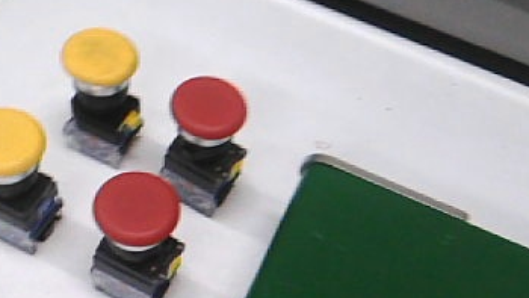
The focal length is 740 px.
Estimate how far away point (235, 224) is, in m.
0.410
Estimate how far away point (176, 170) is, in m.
0.391
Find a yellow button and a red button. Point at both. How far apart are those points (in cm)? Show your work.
Yellow button: pixel (100, 56), depth: about 36.6 cm
Red button: pixel (138, 206), depth: about 32.1 cm
Offset across the image: about 7.8 cm
Depth offset = 36.6 - 32.1 = 4.5 cm
Total distance = sqrt(offset across the image^2 + depth offset^2) = sqrt(7.8^2 + 4.5^2) = 9.0 cm
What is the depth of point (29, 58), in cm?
45.7
